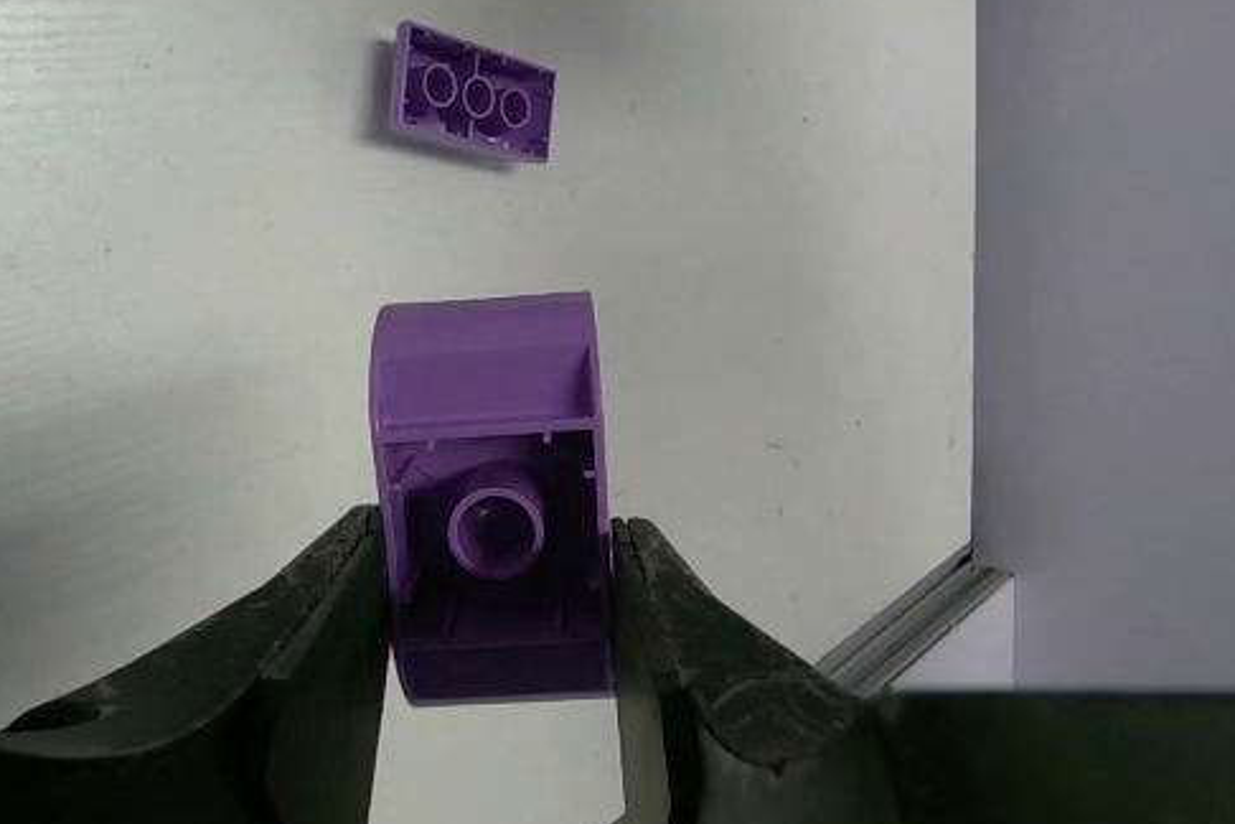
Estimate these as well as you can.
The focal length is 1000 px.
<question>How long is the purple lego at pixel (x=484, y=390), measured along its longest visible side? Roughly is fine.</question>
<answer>6 cm</answer>
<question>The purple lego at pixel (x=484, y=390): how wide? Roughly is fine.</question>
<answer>3 cm</answer>
